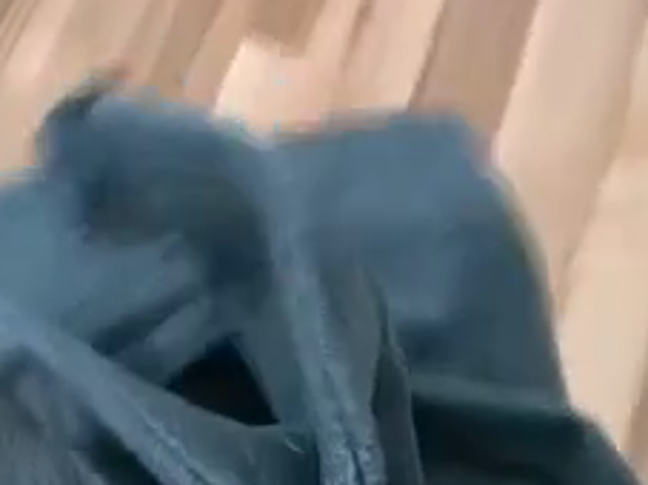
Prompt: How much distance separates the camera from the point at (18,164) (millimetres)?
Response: 437 mm

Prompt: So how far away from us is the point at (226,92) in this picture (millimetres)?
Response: 458 mm

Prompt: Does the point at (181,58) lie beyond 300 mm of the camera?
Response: Yes

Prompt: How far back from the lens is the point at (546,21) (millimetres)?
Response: 483 mm

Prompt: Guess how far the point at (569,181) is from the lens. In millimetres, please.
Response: 449 mm

